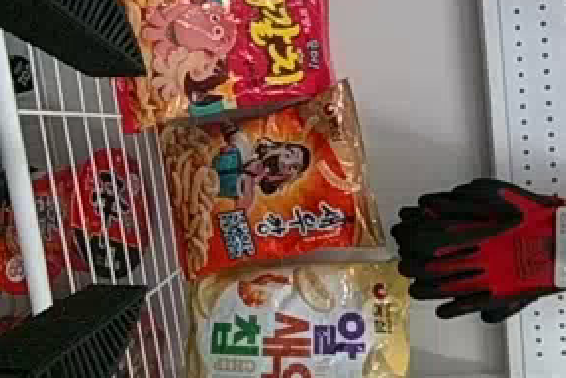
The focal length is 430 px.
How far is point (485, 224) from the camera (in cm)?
39.4
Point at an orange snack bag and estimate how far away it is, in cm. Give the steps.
Location: (272, 198)
Endpoints: (174, 205), (363, 163)
Size in the image = √((363 - 174)² + (205 - 163)²) = 194 px
Actual size ≈ 20.2 cm
Distance from the camera = focal length · actual size / size in the image = 430 · 20.2 / 194 = 44.8 cm
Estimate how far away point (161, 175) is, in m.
0.524
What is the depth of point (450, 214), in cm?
40.7
